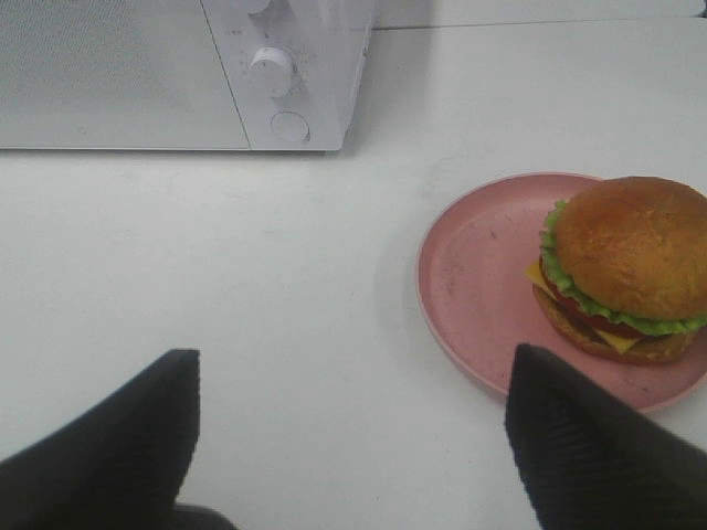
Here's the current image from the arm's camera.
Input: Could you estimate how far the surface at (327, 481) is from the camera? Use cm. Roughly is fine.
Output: It's about 35 cm away.
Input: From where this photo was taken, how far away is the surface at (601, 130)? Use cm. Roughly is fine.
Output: Maybe 53 cm.
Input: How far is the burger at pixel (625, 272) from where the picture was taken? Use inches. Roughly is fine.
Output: The burger at pixel (625, 272) sits about 13 in away.
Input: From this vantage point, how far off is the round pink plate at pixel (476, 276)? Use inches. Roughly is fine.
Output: Somewhere near 17 in.
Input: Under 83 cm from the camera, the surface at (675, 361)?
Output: yes
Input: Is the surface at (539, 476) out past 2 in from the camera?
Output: yes
